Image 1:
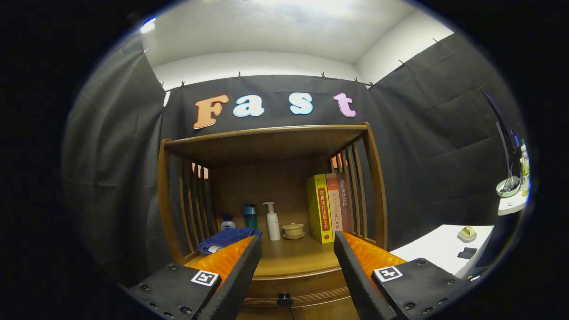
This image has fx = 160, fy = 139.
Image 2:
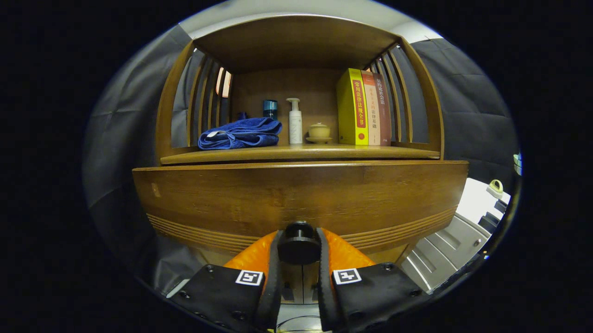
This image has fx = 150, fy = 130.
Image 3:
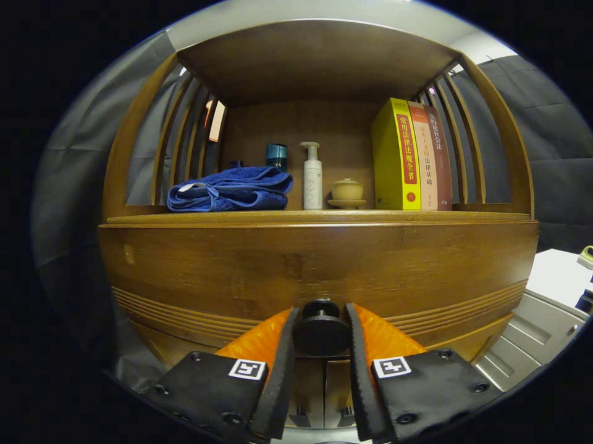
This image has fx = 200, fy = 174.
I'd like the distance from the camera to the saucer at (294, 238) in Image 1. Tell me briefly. 61.4 cm from the camera.
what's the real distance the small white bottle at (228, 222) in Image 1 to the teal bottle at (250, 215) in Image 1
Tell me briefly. approx 11.3 cm
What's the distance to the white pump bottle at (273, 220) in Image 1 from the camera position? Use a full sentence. The white pump bottle at (273, 220) in Image 1 sits about 66.4 cm away.
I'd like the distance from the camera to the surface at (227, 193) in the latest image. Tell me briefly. Somewhere near 29.5 cm.
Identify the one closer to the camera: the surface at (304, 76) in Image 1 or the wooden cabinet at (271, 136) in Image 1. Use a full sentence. The nearer one is the wooden cabinet at (271, 136) in Image 1.
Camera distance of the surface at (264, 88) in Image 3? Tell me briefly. 48.5 cm.
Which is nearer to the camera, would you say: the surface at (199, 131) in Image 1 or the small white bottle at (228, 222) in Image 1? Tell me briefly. the small white bottle at (228, 222) in Image 1
